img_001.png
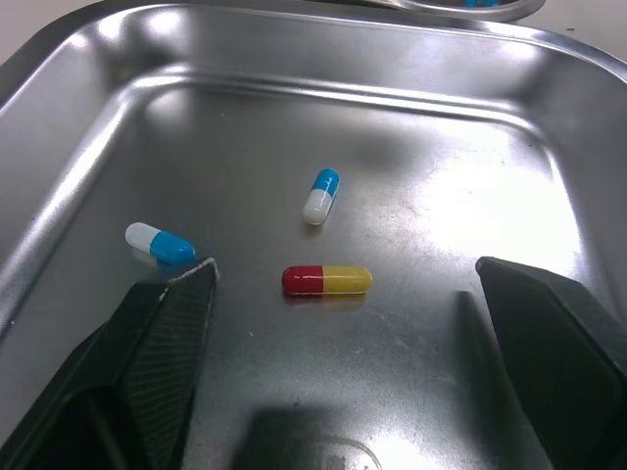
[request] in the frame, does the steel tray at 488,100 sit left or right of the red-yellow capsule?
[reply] right
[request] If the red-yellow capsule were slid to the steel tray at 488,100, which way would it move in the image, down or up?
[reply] up
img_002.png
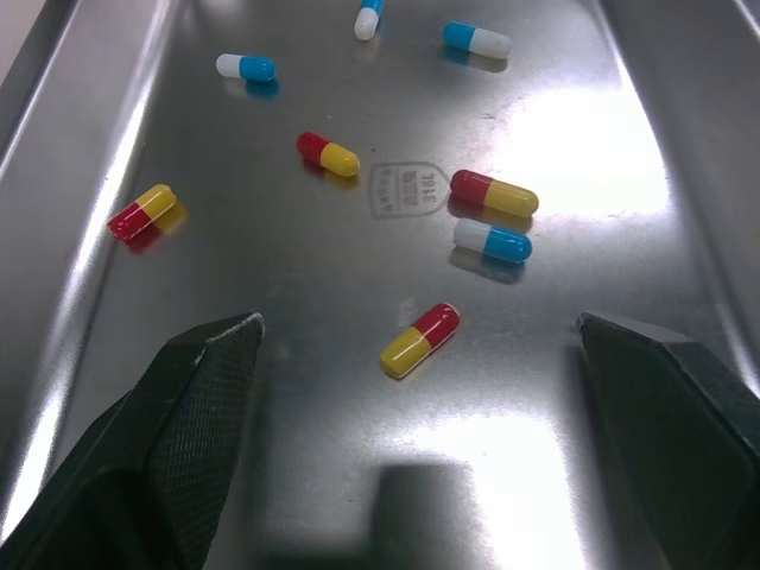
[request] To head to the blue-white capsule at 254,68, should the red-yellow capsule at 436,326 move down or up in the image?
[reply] up
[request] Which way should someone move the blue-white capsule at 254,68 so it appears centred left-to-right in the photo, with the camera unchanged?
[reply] right
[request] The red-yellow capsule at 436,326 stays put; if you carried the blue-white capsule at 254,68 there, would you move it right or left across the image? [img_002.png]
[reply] right
